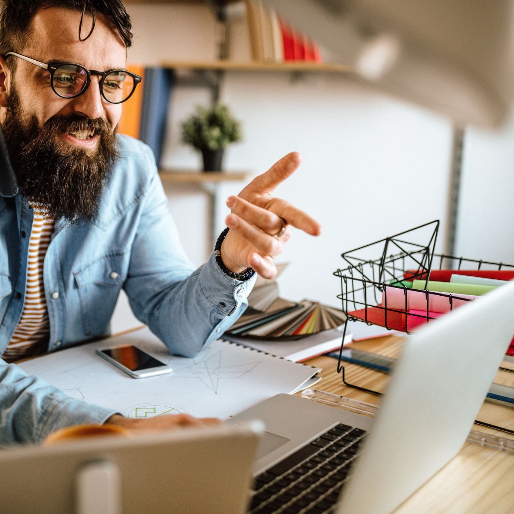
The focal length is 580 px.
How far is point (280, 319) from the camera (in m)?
1.146
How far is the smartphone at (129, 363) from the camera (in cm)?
99.6
